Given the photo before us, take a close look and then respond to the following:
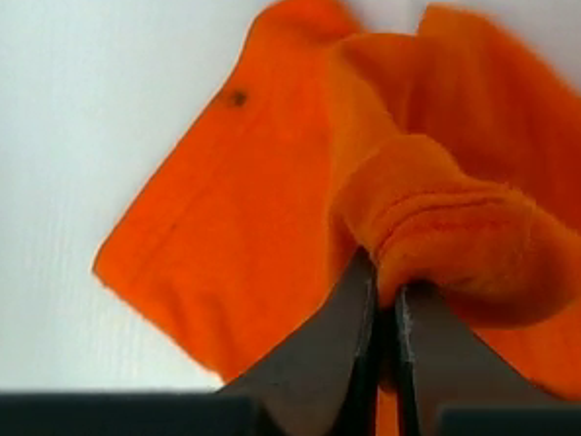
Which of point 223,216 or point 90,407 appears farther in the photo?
point 223,216

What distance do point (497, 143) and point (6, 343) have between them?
236mm

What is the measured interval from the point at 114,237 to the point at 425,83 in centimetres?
15.1

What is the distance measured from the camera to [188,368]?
32.7 cm

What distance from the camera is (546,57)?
25.7 centimetres

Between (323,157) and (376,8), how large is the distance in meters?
0.059

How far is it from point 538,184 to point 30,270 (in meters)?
0.223

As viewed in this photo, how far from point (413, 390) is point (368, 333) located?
0.020 meters

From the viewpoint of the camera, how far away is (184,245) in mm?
320

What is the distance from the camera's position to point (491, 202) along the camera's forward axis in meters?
0.137

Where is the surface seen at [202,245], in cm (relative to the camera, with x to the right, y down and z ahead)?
(-3.4, 1.1, 31.7)

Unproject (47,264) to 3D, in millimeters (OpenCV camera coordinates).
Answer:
(-103, 20, 347)

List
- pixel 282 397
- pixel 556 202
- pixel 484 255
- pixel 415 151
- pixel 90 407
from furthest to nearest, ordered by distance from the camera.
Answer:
1. pixel 556 202
2. pixel 415 151
3. pixel 484 255
4. pixel 282 397
5. pixel 90 407

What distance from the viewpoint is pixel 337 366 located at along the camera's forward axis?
9.0 cm

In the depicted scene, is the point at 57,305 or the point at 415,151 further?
the point at 57,305

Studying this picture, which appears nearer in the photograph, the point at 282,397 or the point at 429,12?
the point at 282,397

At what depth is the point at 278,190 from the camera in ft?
0.988

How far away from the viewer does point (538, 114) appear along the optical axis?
244 mm

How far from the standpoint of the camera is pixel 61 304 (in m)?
0.347

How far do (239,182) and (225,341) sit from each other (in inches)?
2.54

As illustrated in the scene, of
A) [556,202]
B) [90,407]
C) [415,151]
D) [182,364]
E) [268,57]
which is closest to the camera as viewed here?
[90,407]

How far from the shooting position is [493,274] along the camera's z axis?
5.12 inches

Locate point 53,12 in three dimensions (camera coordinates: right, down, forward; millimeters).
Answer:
(-98, -86, 332)
